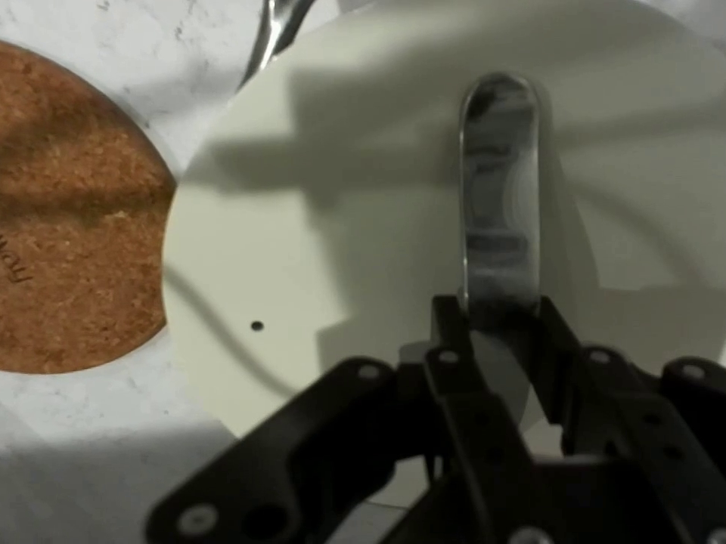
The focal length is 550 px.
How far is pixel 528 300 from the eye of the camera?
154mm

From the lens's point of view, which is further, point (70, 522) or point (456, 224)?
point (70, 522)

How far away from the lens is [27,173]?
262 millimetres

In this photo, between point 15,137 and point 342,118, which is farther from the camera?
point 15,137

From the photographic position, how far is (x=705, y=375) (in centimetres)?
11.4

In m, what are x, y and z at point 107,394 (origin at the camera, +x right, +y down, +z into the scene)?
(-0.151, 0.073, 0.338)

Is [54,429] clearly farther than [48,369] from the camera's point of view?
Yes

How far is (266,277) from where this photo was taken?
171 millimetres

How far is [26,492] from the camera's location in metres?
0.38

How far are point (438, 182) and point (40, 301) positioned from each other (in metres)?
0.23

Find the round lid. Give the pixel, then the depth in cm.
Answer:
(241, 249), 16.7 cm

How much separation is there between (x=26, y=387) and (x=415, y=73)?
1.007 feet

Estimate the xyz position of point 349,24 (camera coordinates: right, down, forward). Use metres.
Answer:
(-0.003, -0.063, 0.141)

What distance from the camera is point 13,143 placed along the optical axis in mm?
255

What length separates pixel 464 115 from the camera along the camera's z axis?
0.476ft

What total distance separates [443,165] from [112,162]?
0.17 metres

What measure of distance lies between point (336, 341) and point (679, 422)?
10.7 cm

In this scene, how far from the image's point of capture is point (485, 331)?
15.6 cm
